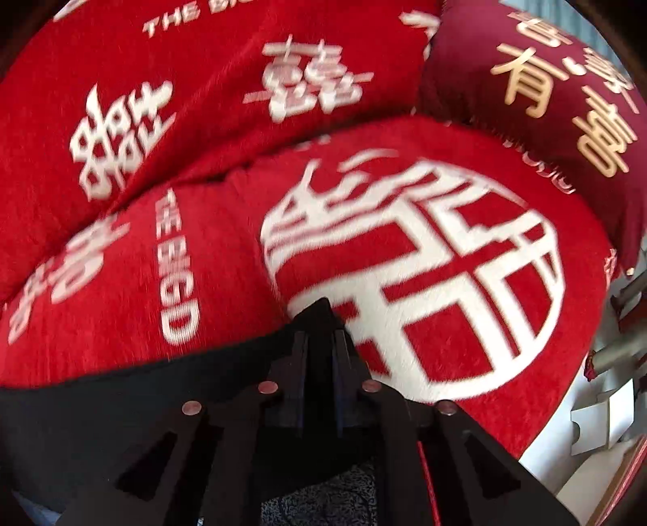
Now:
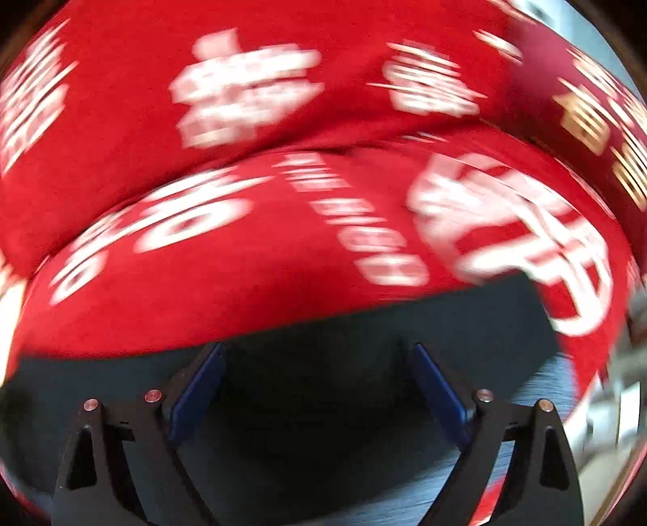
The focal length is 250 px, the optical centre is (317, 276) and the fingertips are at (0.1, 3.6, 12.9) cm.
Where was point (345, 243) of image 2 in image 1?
[163, 293]
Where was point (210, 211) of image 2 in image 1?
[86, 265]
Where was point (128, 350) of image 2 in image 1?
[30, 386]
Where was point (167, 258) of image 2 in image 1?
[55, 312]
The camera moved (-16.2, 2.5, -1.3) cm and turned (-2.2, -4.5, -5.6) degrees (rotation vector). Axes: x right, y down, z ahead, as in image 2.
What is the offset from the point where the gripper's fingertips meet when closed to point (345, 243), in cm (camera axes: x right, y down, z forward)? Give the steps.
In image 1: (163, 293)
Lens distortion: too large to triangulate
Depth by eye ≈ 21.0 cm
Right of the camera = (x − centre x) × depth ÷ focal length = (345 − 317) × 21.0 ÷ 250 = 2.4 cm
Down from the camera = (y − centre y) × depth ÷ focal length = (243 − 276) × 21.0 ÷ 250 = -2.8 cm
Offset = (right, down, depth) − fingertips = (2.4, -2.8, 21.0) − (0.1, 3.6, 12.9) = (2.3, -6.4, 8.1) cm
Between the fingers? no
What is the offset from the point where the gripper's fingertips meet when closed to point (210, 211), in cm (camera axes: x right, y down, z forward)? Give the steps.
In image 1: (86, 265)
Lens distortion: too large to triangulate
Depth by eye ≈ 25.8 cm
Right of the camera ≈ -12.2 cm
Down from the camera ≈ -7.4 cm
Offset = (right, down, depth) − fingertips = (-12.2, -7.4, 25.8) − (0.1, 3.6, 12.9) = (-12.3, -11.0, 12.9) cm
Between the fingers? no
